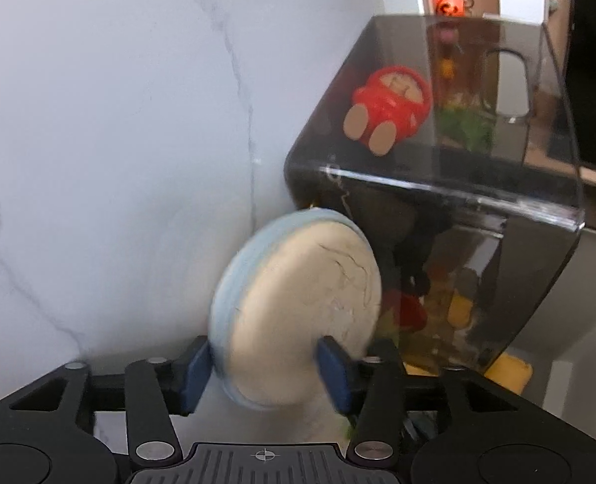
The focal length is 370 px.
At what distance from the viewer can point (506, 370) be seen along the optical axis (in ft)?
4.63

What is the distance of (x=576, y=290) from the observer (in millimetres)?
2534

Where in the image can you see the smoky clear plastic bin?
[506, 204]

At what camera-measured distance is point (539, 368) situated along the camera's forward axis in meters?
4.16

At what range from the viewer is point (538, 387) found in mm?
4030
